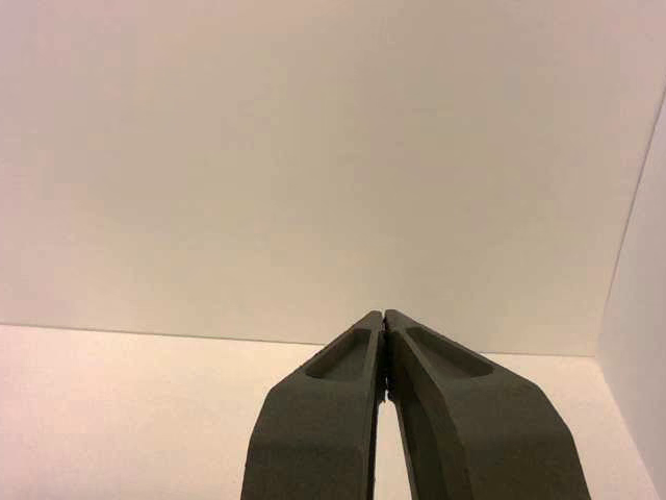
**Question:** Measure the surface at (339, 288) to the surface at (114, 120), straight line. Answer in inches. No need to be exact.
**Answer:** Around 12 inches

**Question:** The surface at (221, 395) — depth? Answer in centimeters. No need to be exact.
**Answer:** Around 53 centimeters

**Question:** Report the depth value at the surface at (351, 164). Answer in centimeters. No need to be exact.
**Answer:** Around 47 centimeters

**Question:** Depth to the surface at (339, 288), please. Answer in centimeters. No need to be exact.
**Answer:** Around 55 centimeters

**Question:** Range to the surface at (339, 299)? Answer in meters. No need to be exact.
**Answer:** Around 0.56 meters

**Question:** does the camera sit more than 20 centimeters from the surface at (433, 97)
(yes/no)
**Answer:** Yes

